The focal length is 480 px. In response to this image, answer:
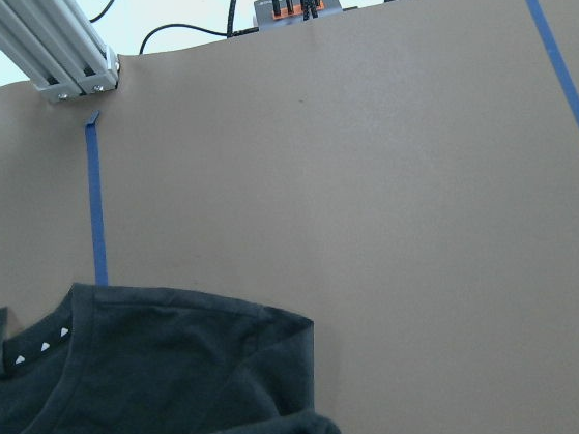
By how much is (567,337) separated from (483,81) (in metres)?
0.209

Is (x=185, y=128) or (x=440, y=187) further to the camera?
(x=185, y=128)

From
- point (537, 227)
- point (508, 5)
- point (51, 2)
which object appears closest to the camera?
point (51, 2)

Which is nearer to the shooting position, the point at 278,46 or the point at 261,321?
the point at 261,321

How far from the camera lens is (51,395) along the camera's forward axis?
34.9cm

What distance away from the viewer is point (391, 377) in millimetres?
341

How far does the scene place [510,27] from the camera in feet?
1.362

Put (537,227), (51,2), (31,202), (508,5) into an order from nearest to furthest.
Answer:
(51,2)
(537,227)
(31,202)
(508,5)

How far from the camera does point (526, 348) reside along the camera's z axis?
341mm

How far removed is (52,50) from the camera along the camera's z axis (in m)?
0.360

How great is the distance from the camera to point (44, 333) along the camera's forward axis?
0.361m

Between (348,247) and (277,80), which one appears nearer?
(348,247)

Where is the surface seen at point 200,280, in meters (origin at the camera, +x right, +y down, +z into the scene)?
(-0.069, 0.049, 0.369)

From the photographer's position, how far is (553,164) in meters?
0.377

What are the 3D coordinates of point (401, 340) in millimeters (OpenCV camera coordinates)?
(80, 88, 347)

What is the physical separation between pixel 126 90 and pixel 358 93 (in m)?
0.205

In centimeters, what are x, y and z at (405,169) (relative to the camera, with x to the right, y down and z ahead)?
(9.2, -3.8, 38.5)

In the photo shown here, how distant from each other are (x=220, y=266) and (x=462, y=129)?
0.733 feet

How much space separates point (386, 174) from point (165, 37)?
1.088 ft

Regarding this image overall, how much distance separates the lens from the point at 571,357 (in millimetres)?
337

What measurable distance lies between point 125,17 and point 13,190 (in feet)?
0.941

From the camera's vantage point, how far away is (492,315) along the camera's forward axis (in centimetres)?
34.9
